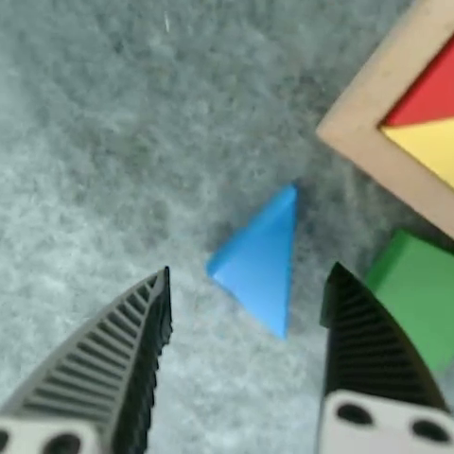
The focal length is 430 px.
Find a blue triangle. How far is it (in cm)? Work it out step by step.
Position in the image: (263, 256)
Edges: (213, 255), (291, 261)
Size in pixels = √((291 − 213)² + (261 − 255)²) = 78 px
True size ≈ 2.4 cm
Depth = focal length × true size ÷ size in pixels = 430 × 2.4 ÷ 78 = 13.2 cm
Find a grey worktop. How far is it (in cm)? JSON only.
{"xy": [28, 123], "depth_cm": 11.8}
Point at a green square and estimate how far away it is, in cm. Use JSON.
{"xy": [429, 298], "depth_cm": 12.4}
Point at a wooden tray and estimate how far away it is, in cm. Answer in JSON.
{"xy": [370, 142], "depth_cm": 10.8}
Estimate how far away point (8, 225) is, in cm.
13.0
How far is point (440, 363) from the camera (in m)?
0.133
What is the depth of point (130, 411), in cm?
8.2
